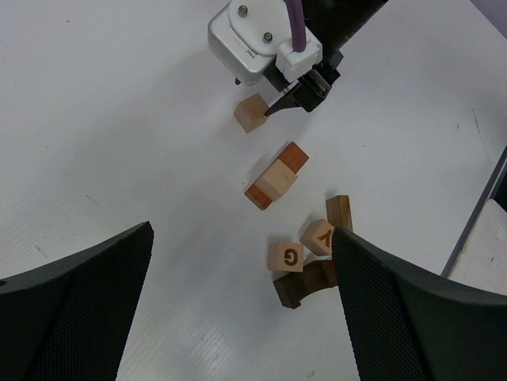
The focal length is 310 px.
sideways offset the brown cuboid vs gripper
right: 106mm
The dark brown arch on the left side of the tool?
nope
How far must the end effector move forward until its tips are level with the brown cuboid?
133mm
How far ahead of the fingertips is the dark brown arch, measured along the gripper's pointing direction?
60mm
